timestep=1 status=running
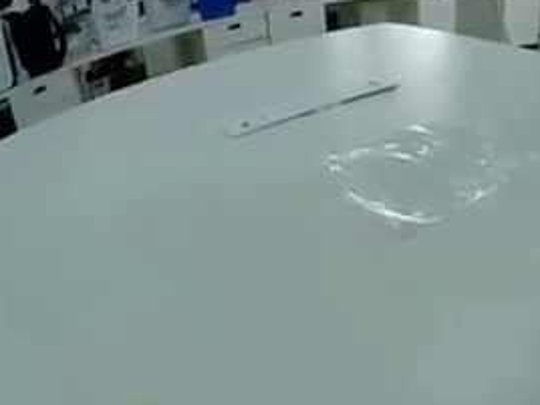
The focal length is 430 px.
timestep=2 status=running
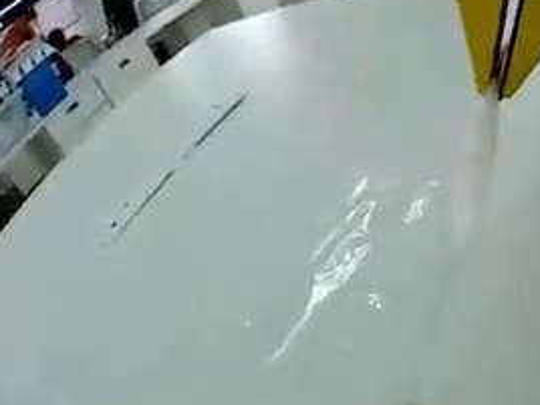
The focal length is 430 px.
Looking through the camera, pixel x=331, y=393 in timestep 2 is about 23.0 cm away.
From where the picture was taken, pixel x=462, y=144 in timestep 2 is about 33.5 cm away.
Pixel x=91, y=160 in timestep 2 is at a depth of 88.6 cm.
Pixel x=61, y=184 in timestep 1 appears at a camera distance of 60.2 cm.
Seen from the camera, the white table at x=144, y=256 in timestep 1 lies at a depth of 39.3 cm.
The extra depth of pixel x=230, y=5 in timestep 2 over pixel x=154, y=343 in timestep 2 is 282.8 cm.
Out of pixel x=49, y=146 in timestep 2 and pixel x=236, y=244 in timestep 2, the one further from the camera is pixel x=49, y=146 in timestep 2.
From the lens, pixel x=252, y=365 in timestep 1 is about 26.0 cm away.
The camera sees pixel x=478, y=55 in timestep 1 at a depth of 88.6 cm.
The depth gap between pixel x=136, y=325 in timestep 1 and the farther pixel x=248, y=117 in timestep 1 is 35.9 cm.
